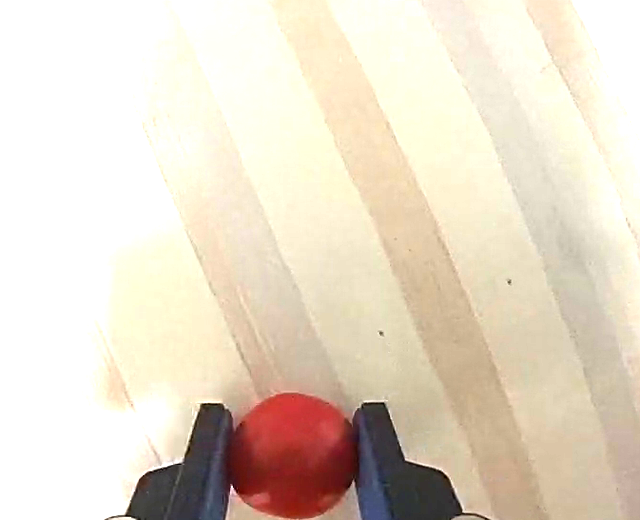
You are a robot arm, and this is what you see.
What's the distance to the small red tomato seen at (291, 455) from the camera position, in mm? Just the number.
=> 107
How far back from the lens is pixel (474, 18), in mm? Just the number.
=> 151
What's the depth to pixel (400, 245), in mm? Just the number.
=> 146
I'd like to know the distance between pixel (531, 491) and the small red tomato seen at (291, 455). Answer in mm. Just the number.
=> 82
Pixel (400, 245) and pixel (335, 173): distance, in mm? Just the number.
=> 24
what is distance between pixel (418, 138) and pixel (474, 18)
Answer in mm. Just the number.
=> 41
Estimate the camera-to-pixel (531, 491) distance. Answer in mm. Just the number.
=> 148
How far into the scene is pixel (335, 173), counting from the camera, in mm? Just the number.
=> 145
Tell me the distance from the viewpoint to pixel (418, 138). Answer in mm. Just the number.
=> 148
